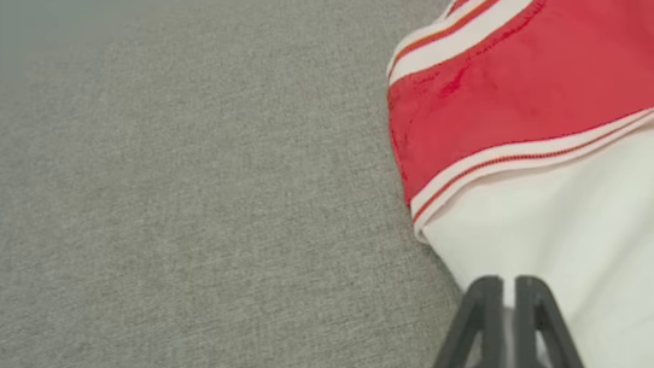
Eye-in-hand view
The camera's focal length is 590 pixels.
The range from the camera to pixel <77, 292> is 23.8 cm.
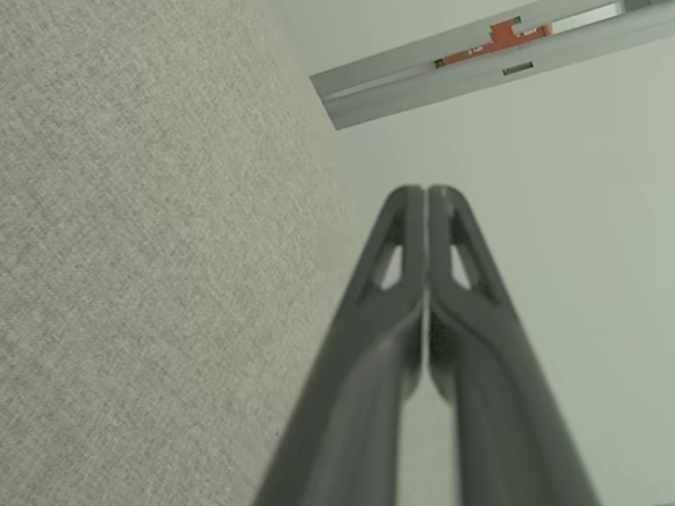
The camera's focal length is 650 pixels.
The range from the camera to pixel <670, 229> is 81.3 cm.
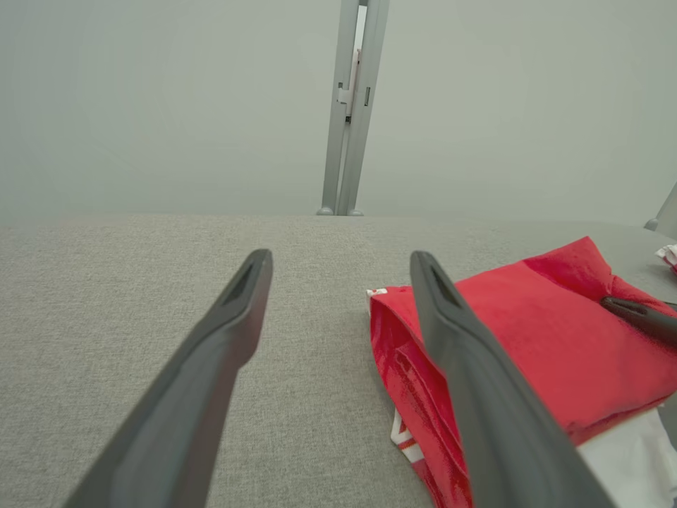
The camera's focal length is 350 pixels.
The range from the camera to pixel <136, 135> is 62.9 cm.
